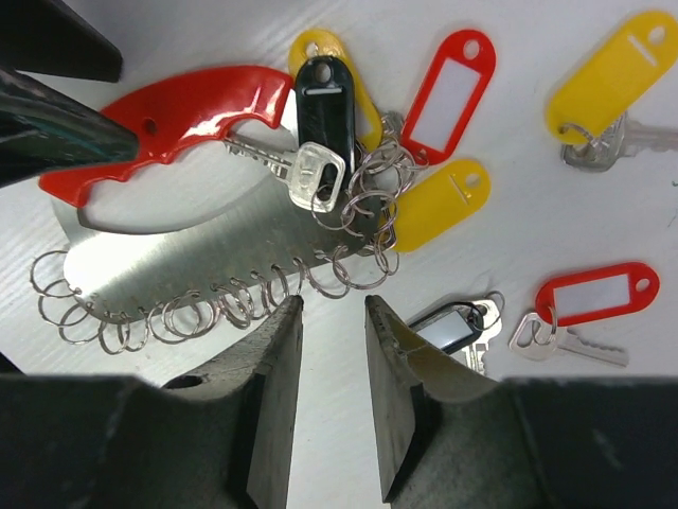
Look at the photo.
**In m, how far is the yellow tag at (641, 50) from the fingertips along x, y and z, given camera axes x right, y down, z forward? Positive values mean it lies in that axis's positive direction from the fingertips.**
(0.103, -0.086, -0.012)

